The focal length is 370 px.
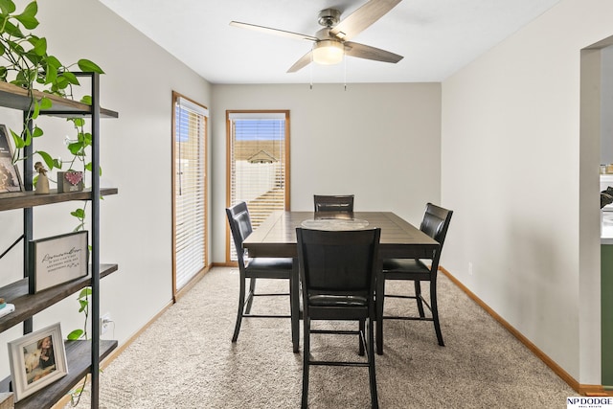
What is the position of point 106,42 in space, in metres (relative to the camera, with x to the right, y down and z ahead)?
(-1.33, -1.08, 2.48)

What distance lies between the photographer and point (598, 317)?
7.25 feet

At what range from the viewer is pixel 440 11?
2.59 meters

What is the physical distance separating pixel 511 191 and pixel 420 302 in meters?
1.18

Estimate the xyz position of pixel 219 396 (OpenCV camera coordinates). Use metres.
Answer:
(-0.50, 1.10, 2.14)

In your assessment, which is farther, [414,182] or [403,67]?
[414,182]

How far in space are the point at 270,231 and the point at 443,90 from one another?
10.7 feet

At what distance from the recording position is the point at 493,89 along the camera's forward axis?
11.0 ft

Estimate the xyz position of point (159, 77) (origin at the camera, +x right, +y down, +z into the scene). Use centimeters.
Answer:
(-130, -112, 328)

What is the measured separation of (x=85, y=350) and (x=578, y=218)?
279cm

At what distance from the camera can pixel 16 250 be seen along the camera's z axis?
177 centimetres

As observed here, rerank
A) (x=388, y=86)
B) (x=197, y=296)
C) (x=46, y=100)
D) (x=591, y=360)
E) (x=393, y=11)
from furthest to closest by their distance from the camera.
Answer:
(x=388, y=86) > (x=197, y=296) > (x=393, y=11) > (x=591, y=360) > (x=46, y=100)

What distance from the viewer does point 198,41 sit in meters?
3.21

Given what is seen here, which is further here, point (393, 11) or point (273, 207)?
point (273, 207)

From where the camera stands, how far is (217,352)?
265 centimetres

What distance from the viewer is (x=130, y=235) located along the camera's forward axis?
283 centimetres

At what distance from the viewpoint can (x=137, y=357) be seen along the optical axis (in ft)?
8.48

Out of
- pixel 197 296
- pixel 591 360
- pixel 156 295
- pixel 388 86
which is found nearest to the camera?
pixel 591 360

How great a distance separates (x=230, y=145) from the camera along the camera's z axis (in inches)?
194

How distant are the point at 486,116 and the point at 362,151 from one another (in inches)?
65.4

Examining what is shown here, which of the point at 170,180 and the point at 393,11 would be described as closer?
the point at 393,11

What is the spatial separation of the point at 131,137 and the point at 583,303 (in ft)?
10.6

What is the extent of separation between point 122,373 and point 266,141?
3272 millimetres
